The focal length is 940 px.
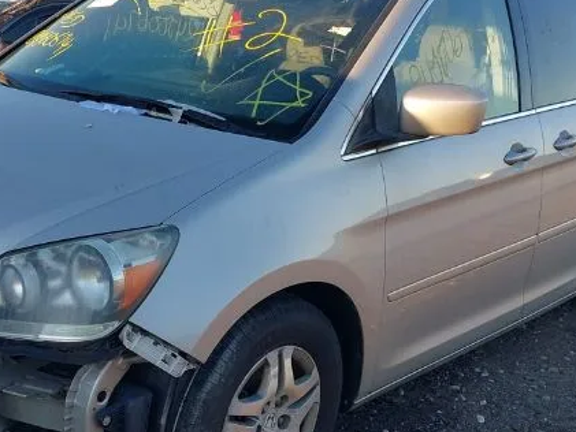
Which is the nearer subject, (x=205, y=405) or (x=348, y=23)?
(x=205, y=405)

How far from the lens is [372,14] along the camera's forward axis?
3553 millimetres

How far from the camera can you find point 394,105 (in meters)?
3.40

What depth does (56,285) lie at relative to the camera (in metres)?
2.52

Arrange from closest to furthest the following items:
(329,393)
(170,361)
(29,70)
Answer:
(170,361) → (329,393) → (29,70)

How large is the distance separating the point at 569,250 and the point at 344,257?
1945 millimetres

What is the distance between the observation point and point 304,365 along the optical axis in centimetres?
315

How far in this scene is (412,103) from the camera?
3.26 meters

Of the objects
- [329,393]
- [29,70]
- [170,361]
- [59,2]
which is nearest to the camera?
[170,361]

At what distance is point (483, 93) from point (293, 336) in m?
1.15

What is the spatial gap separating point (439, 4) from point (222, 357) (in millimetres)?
1758

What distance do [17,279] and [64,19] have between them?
2.10m

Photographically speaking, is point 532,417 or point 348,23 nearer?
point 348,23

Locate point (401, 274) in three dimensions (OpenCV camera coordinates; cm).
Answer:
(40, 21, 341)

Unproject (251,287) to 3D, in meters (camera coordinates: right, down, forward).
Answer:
(-0.11, 0.21, 2.76)

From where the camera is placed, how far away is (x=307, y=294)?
124 inches

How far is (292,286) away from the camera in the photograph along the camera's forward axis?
2.99m

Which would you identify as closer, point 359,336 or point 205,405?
point 205,405

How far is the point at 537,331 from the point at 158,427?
131 inches

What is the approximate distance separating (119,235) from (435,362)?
175cm

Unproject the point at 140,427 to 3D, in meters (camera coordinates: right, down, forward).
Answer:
(-0.41, 0.59, 2.57)

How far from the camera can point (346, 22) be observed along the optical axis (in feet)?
11.7

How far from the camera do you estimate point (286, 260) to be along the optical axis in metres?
2.87
